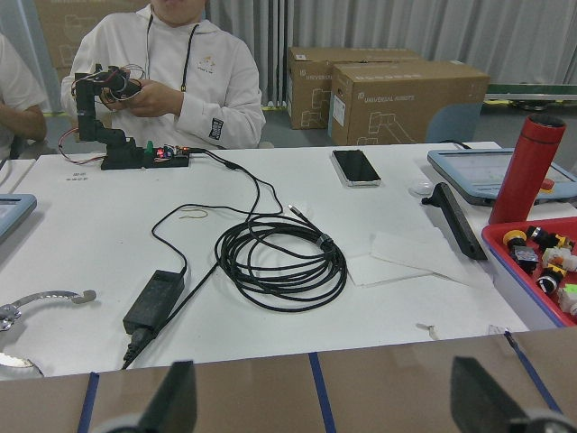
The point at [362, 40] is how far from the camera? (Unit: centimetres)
318.9 centimetres.
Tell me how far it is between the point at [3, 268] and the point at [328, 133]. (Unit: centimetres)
About 253.2 centimetres.
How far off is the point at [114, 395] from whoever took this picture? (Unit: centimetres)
Roughly 43.2 centimetres from the viewpoint.
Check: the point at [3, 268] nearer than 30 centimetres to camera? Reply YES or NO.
NO
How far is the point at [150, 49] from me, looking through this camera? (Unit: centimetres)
It's 121.2 centimetres away.
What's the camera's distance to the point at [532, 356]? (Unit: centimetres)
Somewhere near 48.9 centimetres.
